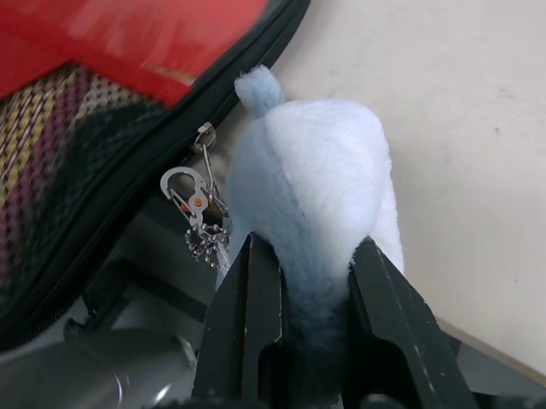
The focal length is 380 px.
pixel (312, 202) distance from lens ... 7cm.
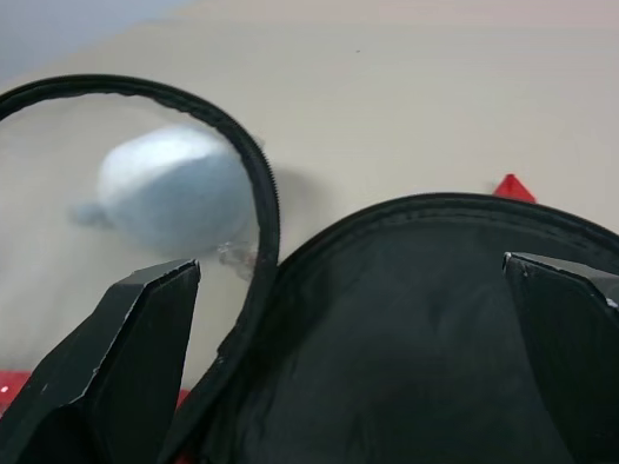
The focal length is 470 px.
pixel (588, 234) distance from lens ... 18cm.
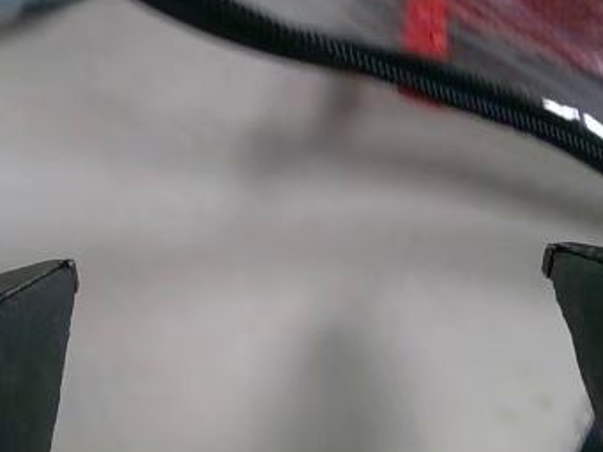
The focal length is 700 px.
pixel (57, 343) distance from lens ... 9cm.
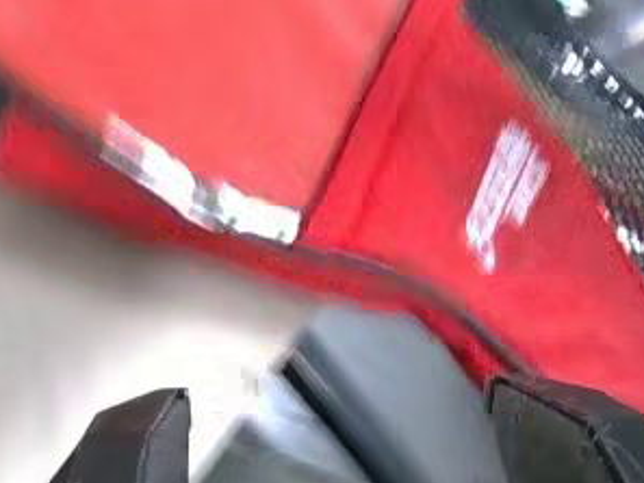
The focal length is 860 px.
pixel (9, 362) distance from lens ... 15cm.
